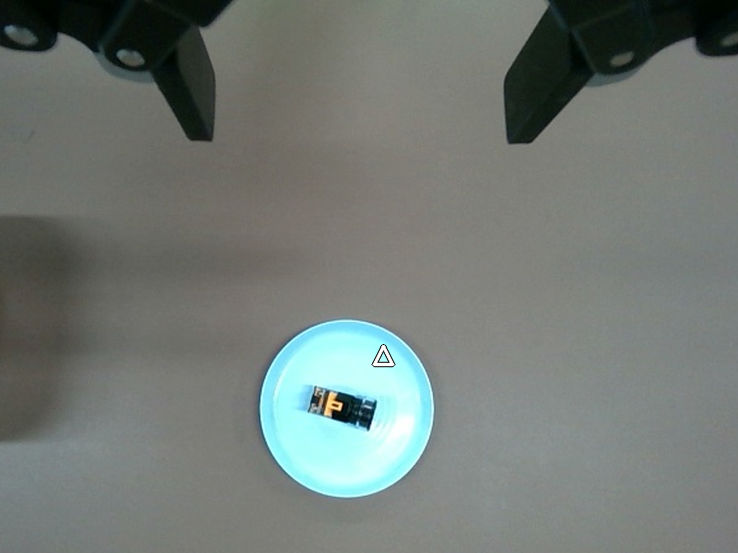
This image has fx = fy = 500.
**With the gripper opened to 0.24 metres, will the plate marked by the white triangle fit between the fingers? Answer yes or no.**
yes

